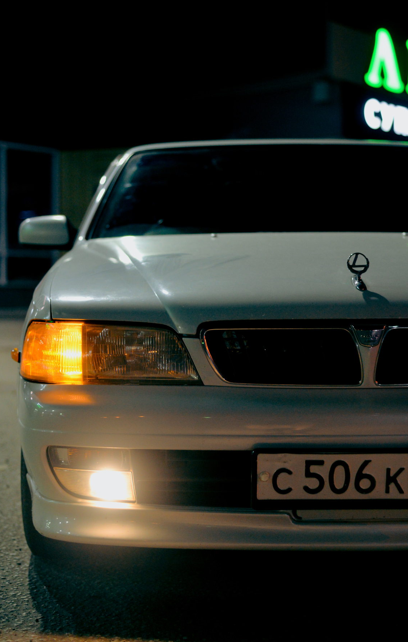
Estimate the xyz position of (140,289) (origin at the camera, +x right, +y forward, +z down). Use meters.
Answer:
(-0.18, 1.99, -0.09)

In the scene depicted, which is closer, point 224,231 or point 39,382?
point 39,382

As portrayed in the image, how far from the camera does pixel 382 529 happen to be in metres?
1.76

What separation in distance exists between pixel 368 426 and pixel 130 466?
2.00 ft

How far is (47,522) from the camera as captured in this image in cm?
189

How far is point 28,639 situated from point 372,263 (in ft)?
4.64

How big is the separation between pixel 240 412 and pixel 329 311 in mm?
355

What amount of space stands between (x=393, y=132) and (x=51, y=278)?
508 inches

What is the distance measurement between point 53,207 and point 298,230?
43.8 ft

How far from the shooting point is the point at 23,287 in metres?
14.3

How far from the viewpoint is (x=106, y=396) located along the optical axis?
1.82m

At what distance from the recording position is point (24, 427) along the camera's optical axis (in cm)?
192

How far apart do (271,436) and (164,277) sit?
58 centimetres

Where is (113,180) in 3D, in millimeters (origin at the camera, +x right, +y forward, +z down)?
(-395, 3089, -613)

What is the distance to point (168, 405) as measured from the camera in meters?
1.78

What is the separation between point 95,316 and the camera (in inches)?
75.2

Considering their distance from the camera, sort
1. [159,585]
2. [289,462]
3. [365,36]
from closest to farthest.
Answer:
[289,462]
[159,585]
[365,36]

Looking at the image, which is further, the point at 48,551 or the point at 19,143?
the point at 19,143

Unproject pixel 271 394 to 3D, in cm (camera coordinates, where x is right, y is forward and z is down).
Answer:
(17, 179, 19)

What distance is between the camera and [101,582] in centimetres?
215

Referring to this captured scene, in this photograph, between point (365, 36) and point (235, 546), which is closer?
point (235, 546)

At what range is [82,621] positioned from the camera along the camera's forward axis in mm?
1900

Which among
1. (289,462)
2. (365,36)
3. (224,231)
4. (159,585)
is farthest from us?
(365,36)
